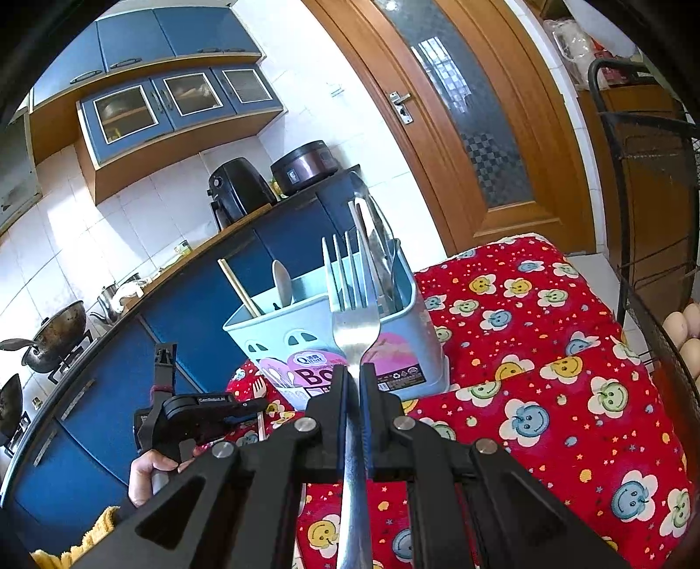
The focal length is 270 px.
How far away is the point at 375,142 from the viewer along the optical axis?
1199 millimetres

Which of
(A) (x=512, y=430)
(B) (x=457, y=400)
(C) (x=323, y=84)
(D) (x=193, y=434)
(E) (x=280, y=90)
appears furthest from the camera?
(E) (x=280, y=90)

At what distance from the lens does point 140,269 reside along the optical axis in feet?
2.947

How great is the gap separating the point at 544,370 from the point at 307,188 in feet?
3.427

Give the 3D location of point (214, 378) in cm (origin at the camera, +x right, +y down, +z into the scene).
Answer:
(-38.8, 21.2, 67.1)

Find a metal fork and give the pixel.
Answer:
[352, 315]

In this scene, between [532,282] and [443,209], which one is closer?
[532,282]

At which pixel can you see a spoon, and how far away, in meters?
(281, 280), 0.252 meters

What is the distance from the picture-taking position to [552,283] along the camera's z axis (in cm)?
25.4

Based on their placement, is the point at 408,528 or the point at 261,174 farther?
the point at 261,174

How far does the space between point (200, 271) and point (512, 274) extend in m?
0.737

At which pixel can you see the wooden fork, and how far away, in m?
(259,388), 0.397 m

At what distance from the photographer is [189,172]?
1.090 m

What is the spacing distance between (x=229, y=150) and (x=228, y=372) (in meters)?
1.287

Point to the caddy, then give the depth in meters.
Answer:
[279,337], 0.230 meters

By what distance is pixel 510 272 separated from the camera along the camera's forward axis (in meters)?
0.313

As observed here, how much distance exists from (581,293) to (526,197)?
43.99 inches

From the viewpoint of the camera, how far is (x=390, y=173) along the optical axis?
1283 mm

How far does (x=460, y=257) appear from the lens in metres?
0.397

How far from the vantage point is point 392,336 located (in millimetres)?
204

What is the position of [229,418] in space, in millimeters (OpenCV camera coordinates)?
(-152, 144, 292)
